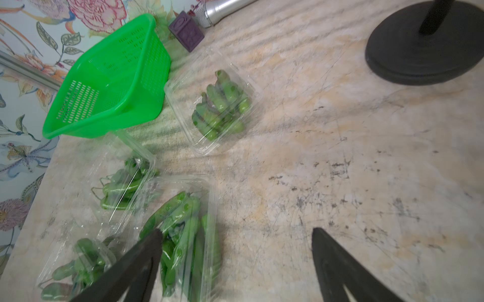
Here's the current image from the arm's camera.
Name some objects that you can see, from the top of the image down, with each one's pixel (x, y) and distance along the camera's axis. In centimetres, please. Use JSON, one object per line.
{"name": "dark purple box", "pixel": [185, 29], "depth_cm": 41.8}
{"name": "green chili pepper", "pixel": [222, 76], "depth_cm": 31.6}
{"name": "green plastic basket", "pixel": [119, 83], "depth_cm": 56.2}
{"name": "green chili pepper", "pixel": [218, 100], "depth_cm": 29.7}
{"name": "clear plastic container", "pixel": [214, 102], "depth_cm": 29.9}
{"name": "green chili pepper", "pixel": [212, 119], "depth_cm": 29.1}
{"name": "green chili pepper", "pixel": [211, 134], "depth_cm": 28.6}
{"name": "green chili pepper", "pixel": [111, 188], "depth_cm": 30.9}
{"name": "green chili pepper", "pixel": [124, 204], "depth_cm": 29.4}
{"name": "green chili pepper", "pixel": [190, 206], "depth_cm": 25.1}
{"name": "clear plastic container", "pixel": [184, 208], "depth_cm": 25.1}
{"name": "green chili pepper", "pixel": [159, 216], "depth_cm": 25.5}
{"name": "green chili pepper", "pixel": [187, 238], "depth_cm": 23.1}
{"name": "green chili pepper", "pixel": [168, 246], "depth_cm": 23.8}
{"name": "clear plastic container", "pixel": [75, 261], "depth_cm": 28.1}
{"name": "green chili pepper", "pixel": [67, 270], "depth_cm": 28.8}
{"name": "green chili pepper", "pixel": [212, 272], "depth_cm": 22.9}

